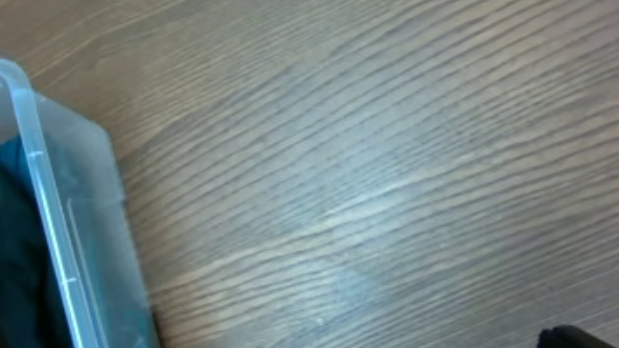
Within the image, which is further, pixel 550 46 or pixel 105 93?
pixel 105 93

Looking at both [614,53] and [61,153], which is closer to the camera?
[61,153]

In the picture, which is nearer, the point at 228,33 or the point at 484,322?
the point at 484,322

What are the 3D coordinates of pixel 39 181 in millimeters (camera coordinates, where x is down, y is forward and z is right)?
(5, 335, -166)

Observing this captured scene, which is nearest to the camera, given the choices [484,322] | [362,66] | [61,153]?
[61,153]

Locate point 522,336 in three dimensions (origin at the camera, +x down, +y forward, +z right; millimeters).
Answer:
(112, 407, 147)

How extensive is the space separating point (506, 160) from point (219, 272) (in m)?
0.233

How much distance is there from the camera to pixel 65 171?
14.30 inches

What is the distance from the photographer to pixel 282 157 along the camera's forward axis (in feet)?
1.469

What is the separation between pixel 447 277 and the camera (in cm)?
41.9

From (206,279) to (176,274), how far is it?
26 mm

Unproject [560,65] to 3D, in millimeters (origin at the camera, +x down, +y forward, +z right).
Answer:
(-79, 418, 182)

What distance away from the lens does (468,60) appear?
0.430m

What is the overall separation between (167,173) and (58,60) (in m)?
0.152

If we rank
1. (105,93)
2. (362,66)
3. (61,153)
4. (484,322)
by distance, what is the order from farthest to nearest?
(105,93) → (362,66) → (484,322) → (61,153)

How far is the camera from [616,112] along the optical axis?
0.409m

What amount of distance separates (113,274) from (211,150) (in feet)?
0.402

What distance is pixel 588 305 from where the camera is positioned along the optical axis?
40.2 cm

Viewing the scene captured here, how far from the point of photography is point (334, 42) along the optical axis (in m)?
0.448

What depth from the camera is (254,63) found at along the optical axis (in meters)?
0.459

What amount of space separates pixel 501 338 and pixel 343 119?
0.194m

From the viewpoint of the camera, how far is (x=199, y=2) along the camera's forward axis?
47.2cm

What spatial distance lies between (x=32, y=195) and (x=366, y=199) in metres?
0.244
